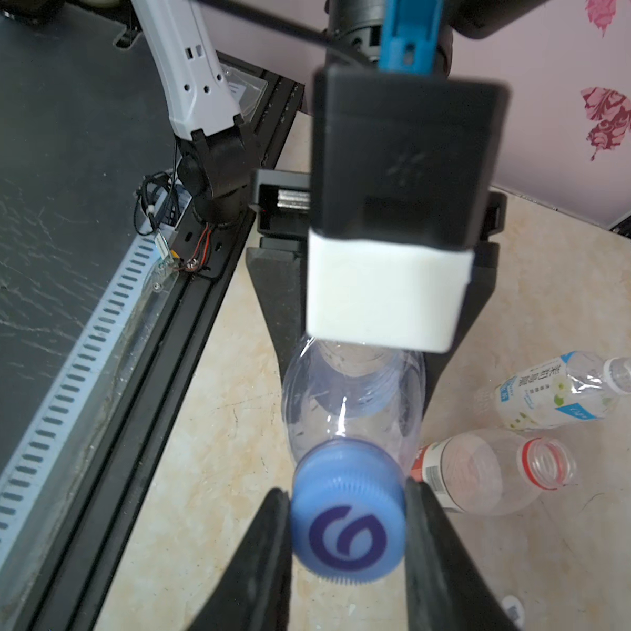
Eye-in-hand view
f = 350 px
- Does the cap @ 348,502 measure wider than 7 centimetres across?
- No.
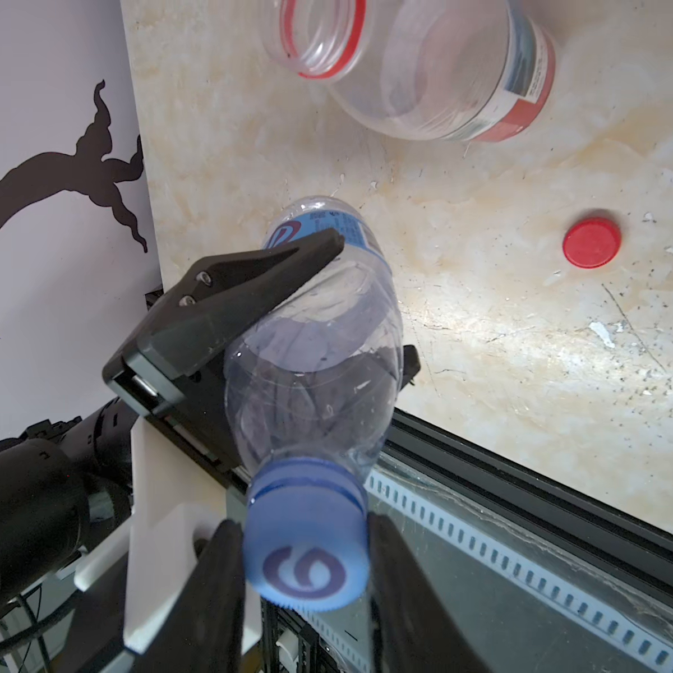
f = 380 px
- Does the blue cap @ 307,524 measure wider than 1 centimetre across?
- Yes.
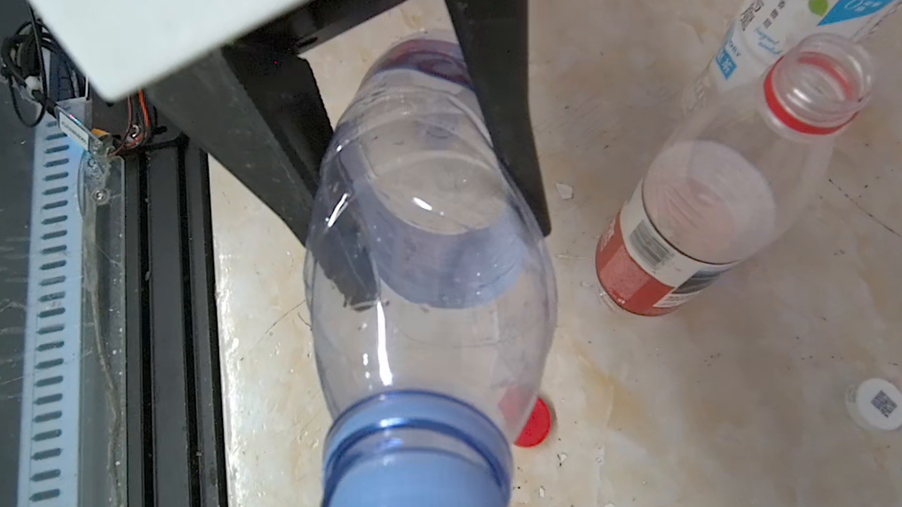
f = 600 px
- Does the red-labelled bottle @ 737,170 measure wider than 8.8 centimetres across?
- No.
